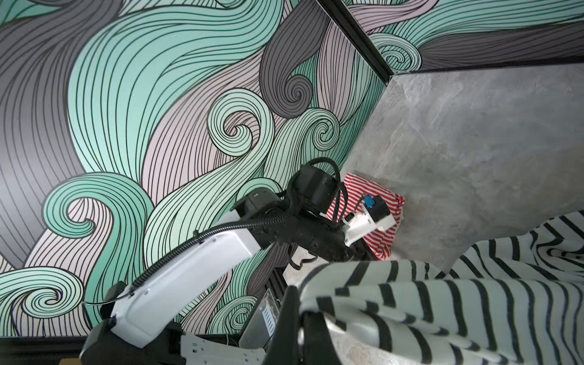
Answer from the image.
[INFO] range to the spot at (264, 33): 499mm
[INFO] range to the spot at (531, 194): 319mm
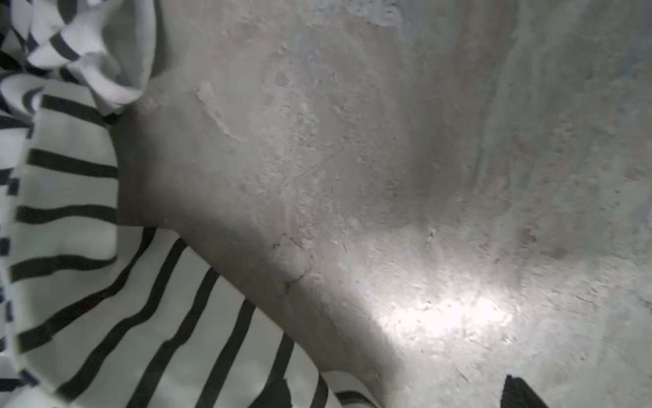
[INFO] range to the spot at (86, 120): 143mm
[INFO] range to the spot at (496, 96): 108mm
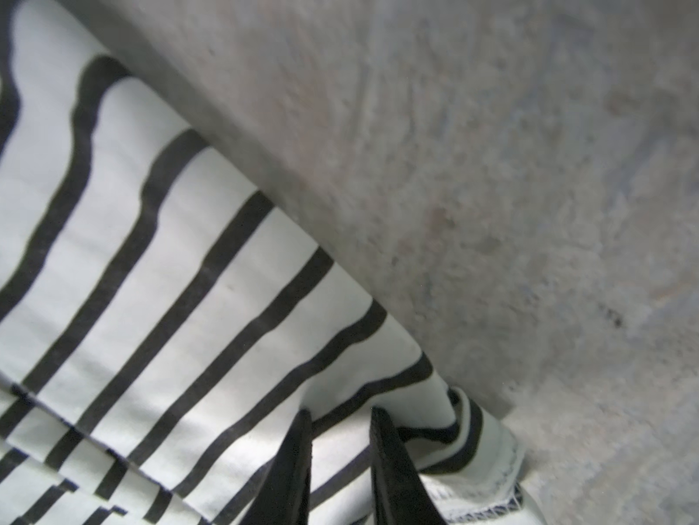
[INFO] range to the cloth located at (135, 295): 76mm
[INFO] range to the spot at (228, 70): 62mm
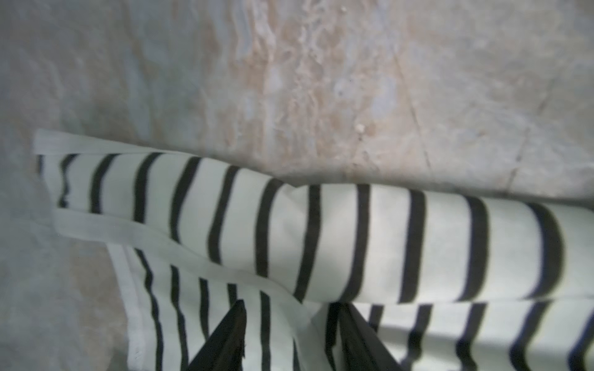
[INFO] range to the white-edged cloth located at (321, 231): 83mm
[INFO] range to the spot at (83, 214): 109mm
